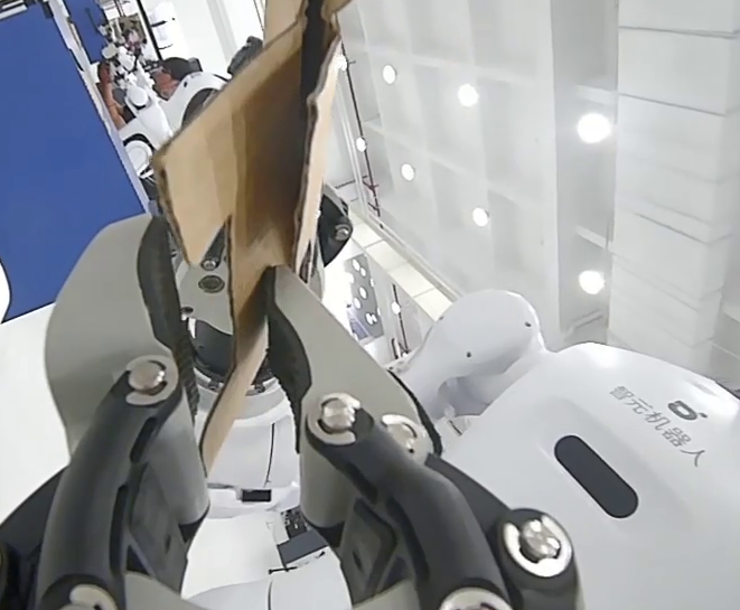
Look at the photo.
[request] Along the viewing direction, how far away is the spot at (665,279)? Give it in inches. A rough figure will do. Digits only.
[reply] 186
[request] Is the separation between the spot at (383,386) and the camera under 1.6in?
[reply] no
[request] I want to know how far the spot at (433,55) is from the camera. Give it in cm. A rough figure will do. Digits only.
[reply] 586
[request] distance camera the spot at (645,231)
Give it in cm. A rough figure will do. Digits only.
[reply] 470
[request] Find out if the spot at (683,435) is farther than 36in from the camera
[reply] no
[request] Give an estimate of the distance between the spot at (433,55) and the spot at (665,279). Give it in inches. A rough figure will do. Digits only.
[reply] 127
